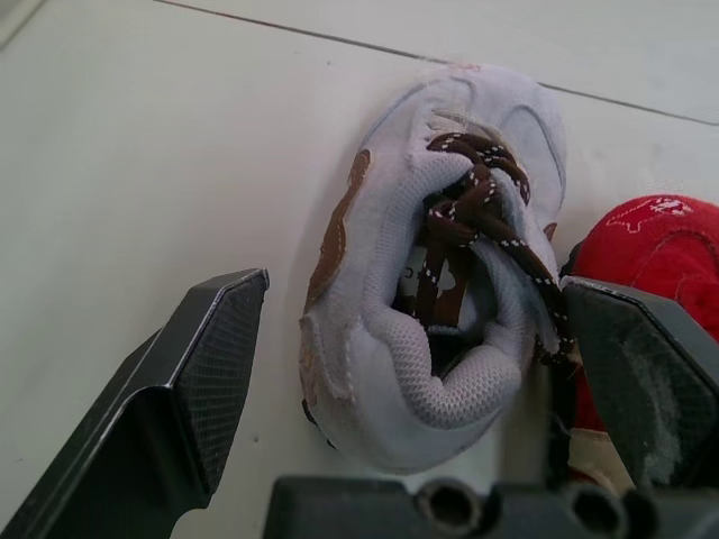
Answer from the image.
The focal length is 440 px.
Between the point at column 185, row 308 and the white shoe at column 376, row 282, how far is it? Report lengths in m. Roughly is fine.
0.04
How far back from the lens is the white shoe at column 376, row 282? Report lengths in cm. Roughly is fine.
9
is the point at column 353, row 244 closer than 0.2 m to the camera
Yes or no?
yes
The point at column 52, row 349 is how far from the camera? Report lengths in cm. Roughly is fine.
13
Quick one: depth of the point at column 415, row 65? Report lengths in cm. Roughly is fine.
21
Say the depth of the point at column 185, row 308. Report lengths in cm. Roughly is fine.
7
